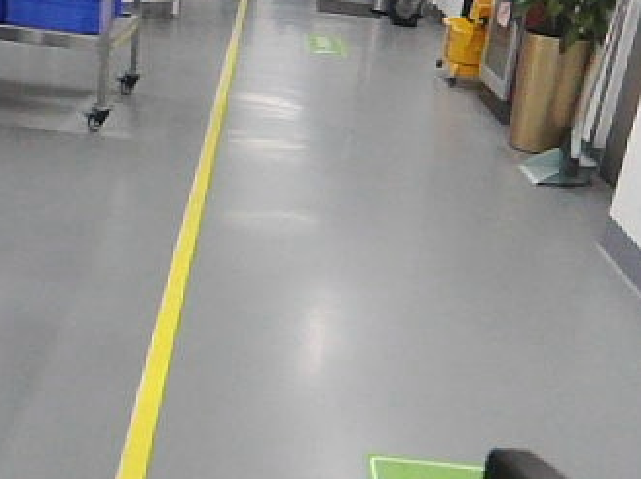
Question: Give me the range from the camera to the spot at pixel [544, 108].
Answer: The spot at pixel [544, 108] sits about 455.7 centimetres away.

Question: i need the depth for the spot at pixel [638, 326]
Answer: I'd estimate 286.3 centimetres.

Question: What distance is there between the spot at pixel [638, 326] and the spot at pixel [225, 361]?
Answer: Close to 125.7 centimetres.

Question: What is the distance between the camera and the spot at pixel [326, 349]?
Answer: It's 246.3 centimetres away.

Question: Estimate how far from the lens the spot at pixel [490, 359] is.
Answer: Around 253.2 centimetres.

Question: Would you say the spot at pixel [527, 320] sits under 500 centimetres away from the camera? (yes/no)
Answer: Yes.

